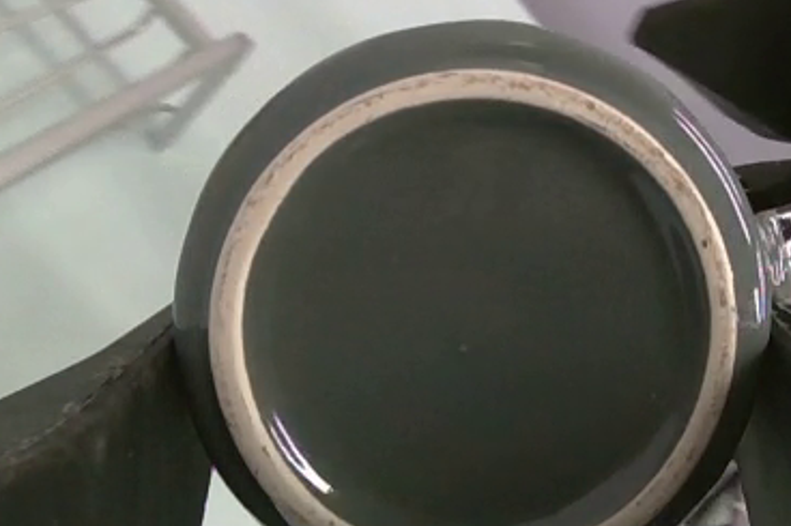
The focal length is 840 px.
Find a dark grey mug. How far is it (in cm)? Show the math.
Position in the image: (473, 331)
Endpoints: (195, 214), (747, 418)
Span in pixels = √((747 − 195)² + (418 − 214)²) = 588 px
Real span ≈ 8.2 cm
Depth = focal length × real span / span in pixels = 840 × 8.2 / 588 = 11.7 cm
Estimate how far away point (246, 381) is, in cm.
11.4
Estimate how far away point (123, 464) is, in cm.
10.1
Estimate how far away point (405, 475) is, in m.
0.117
